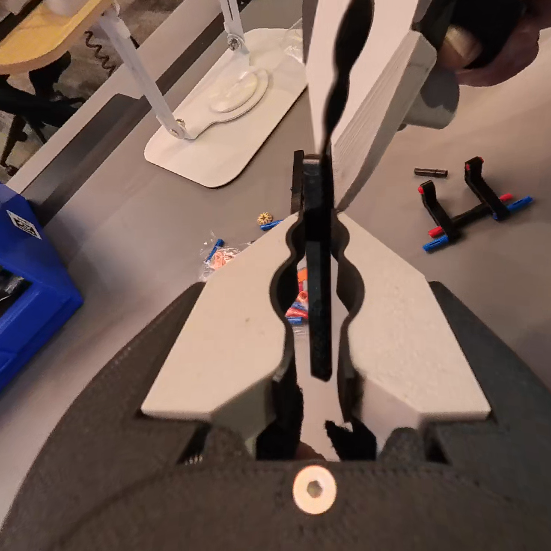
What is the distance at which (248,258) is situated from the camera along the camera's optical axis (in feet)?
0.35

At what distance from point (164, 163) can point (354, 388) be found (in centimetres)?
38.3

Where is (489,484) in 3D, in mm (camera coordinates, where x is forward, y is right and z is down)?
(52, 33, 32)

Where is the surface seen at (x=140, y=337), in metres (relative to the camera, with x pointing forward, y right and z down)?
(0.084, -0.029, 0.013)

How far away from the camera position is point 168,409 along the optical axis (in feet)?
0.23

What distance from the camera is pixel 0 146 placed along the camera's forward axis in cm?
271.1

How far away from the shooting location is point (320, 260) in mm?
140

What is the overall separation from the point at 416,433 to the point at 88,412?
0.06 meters

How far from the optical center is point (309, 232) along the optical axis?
13.8 centimetres

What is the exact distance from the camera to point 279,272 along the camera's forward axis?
0.10 meters

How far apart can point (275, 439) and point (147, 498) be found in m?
0.17

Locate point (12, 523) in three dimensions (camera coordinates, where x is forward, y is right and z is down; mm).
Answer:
(57, -36, 35)

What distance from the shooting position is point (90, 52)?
278.6 cm

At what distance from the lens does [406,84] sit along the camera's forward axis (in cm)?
10.7

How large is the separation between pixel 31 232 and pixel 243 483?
0.45m

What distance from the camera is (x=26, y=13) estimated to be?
8.48 inches
